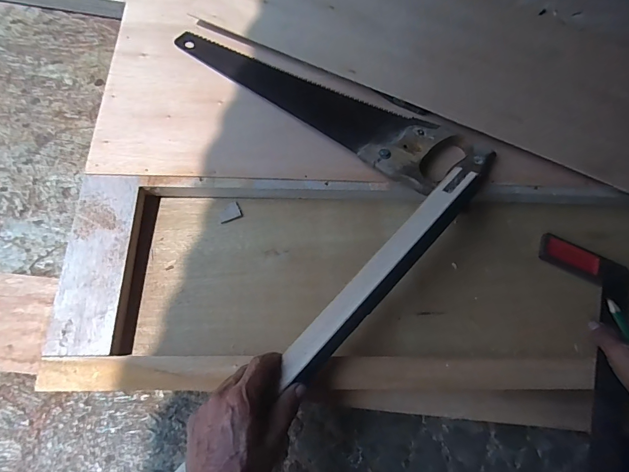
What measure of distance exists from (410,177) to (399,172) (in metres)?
0.02

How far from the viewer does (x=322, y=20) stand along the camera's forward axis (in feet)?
1.90

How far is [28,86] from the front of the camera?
0.64m

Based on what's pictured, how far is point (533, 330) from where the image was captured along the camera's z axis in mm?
491

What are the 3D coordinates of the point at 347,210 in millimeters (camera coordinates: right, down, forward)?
(49, -38, 533)

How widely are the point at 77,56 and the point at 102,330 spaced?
0.53m

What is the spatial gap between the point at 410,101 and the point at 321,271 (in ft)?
0.96

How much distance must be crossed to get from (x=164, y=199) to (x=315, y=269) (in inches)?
9.76

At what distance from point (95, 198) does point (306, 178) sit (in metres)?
0.29

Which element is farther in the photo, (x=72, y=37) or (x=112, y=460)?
(x=72, y=37)

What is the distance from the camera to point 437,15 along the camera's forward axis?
0.58m

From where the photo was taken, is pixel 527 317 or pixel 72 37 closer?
pixel 527 317

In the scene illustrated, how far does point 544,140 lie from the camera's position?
1.765ft

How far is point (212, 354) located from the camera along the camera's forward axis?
453mm

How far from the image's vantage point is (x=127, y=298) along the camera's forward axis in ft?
1.52

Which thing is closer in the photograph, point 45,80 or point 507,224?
point 507,224

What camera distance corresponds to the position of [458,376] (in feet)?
1.43

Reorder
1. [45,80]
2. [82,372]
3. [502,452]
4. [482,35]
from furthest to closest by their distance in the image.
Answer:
[45,80]
[482,35]
[502,452]
[82,372]

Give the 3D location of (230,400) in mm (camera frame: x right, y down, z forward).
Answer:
(-78, 152, 335)

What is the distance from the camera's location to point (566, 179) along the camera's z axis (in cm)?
52.3

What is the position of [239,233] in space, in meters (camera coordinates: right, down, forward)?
(-0.107, -0.004, 0.515)

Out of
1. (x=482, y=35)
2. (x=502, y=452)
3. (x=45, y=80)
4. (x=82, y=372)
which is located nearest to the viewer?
(x=82, y=372)

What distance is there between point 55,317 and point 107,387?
0.354 ft
